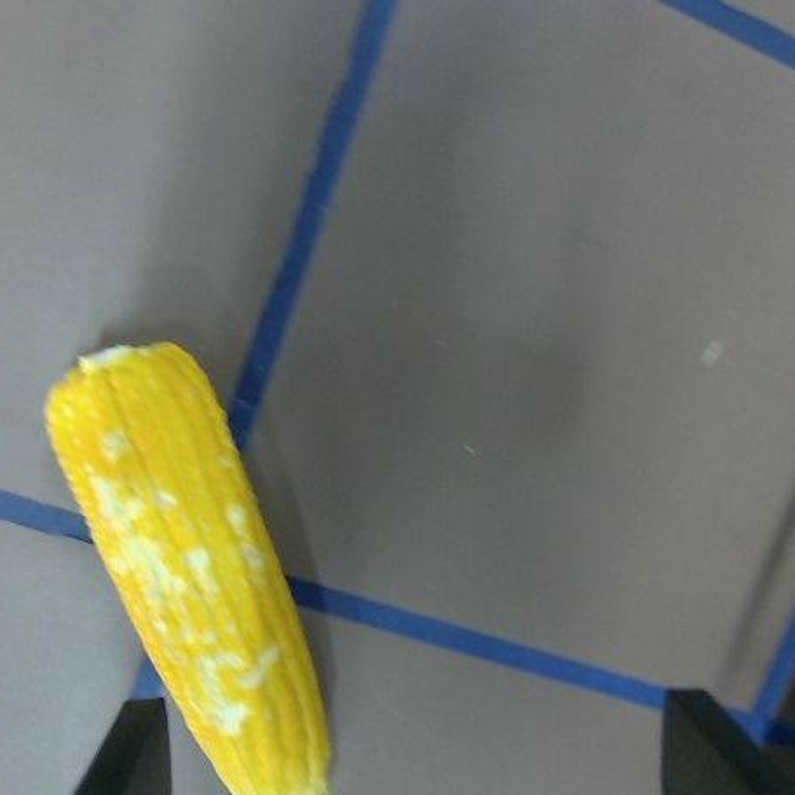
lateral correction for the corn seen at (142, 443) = left
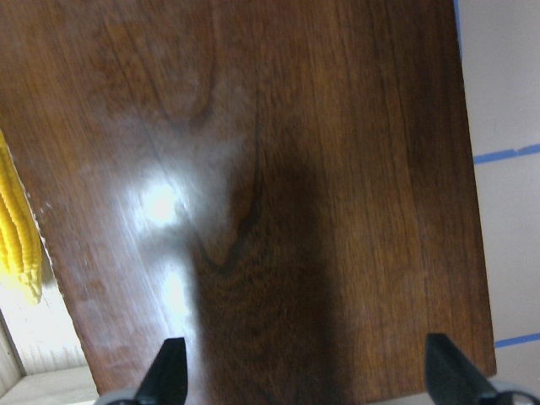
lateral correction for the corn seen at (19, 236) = left
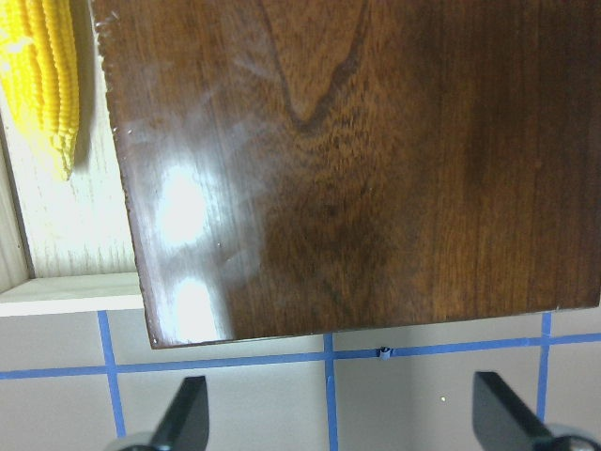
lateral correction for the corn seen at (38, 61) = left
